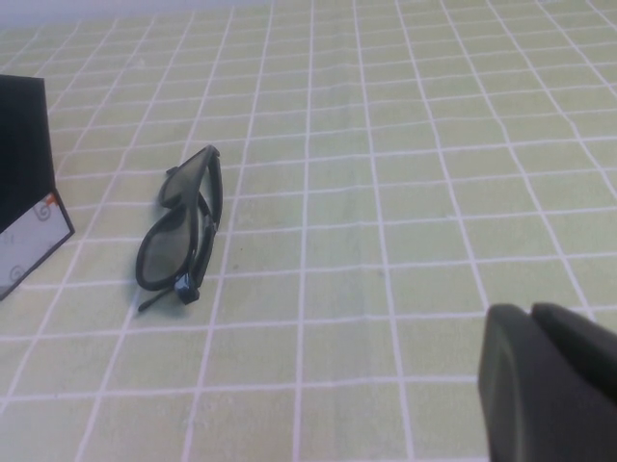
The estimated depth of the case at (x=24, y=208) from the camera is 36.0 cm.
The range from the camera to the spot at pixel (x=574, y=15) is 58.9 cm.
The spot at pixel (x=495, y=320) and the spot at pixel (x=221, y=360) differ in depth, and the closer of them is the spot at pixel (x=495, y=320).
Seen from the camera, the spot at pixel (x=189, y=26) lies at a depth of 67.7 cm.
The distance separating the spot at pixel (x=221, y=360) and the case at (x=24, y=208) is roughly 16.1 cm.
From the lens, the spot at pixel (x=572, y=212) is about 36.7 cm away.
